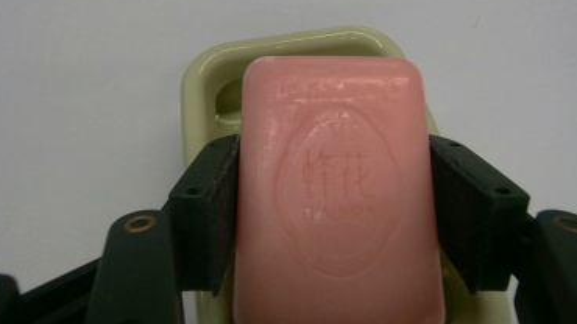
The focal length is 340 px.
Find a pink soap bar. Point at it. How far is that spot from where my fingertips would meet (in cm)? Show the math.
Where the fingertips would meet: pixel (323, 162), depth ~ 11.4 cm
Pink soap bar: pixel (337, 256), depth ~ 7.6 cm
Forward = object depth - fingertip depth = 7.6 - 11.4 = -3.8 cm
Right of the fingertips ~ 0.0 cm
Down from the fingertips ~ 1.8 cm
Straight-line distance = sqrt(forward**2 + right**2 + down**2) = sqrt((-3.8)**2 + 0.0**2 + 1.8**2) = 4.2 cm
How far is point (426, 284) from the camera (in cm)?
7.6
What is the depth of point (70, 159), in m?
0.140
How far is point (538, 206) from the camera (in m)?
0.135
